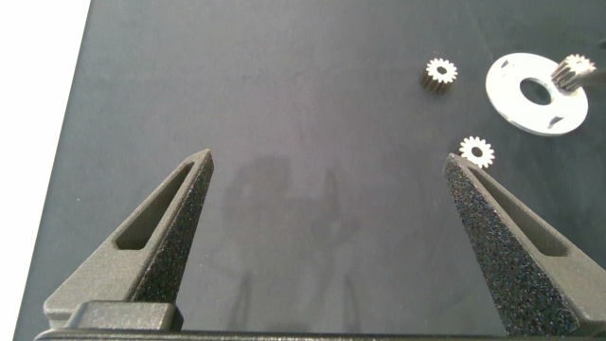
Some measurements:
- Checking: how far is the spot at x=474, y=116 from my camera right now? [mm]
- 416 millimeters
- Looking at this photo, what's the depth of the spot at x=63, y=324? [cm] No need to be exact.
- 6 centimeters
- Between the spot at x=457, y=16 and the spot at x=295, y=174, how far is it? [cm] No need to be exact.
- 39 centimeters
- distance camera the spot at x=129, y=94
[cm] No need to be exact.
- 40 centimeters
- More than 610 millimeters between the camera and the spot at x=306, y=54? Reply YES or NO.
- NO
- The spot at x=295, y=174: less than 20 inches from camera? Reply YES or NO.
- YES
